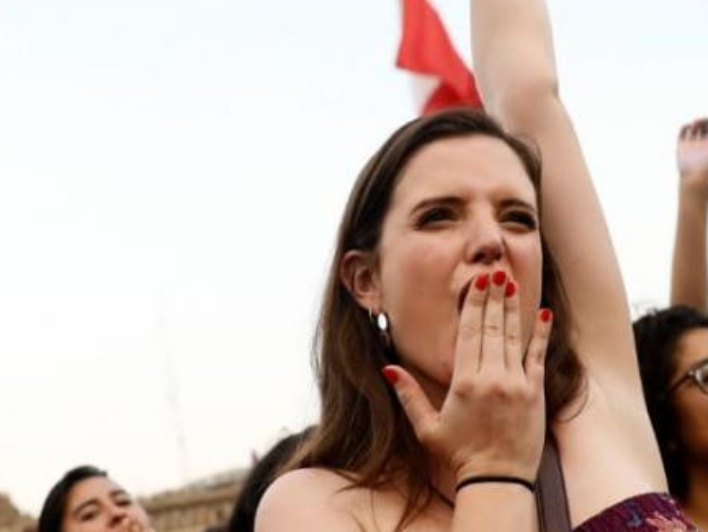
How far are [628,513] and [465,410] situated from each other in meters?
0.30

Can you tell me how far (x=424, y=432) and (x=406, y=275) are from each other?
35 cm

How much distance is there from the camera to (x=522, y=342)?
6.89ft

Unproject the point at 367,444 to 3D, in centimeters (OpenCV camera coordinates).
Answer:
(2, 29, 227)

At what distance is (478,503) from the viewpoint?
1874 millimetres

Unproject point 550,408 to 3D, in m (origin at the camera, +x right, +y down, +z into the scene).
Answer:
(0.32, 0.23, 2.25)

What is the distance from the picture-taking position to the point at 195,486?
5338 cm

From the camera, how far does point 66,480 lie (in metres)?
5.98

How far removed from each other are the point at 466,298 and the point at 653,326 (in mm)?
2233

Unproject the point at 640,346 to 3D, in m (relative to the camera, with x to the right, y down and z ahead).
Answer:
(0.86, 0.24, 4.17)

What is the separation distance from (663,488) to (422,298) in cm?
49

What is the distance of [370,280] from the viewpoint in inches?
96.5

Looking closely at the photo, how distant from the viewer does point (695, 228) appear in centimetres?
443

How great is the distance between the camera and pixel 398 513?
209cm

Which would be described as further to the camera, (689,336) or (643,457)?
(689,336)

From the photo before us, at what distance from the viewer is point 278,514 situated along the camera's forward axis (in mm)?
2067

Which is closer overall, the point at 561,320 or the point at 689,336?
the point at 561,320

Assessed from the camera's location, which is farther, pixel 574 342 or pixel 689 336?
pixel 689 336

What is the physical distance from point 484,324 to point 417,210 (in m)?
0.33

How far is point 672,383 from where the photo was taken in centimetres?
401

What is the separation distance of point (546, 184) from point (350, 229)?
0.36 meters
